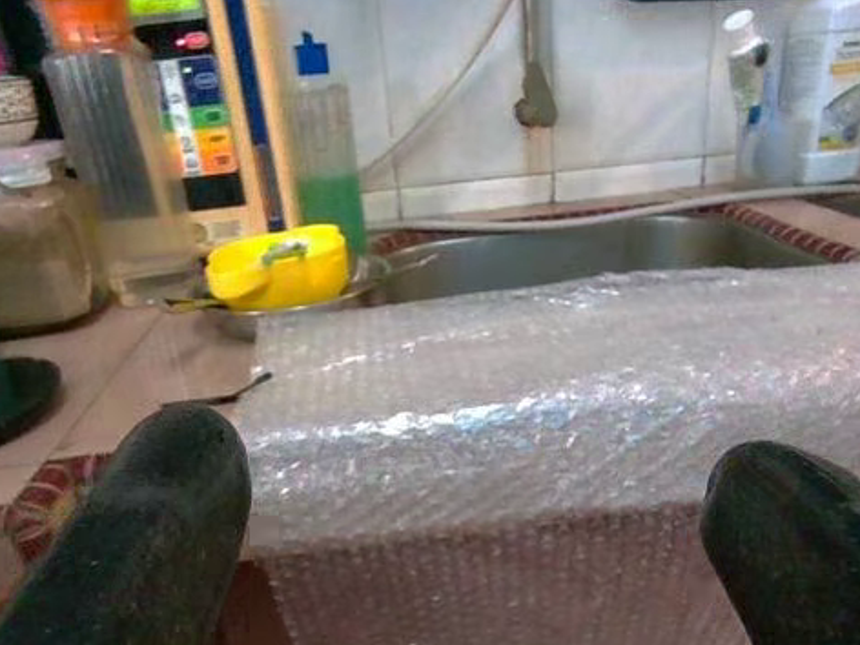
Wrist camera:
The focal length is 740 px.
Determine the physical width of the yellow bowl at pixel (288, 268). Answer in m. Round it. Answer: 0.05 m
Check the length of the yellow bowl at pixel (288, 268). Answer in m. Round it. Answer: 0.11 m
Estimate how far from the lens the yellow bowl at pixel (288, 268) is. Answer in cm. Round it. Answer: 54 cm
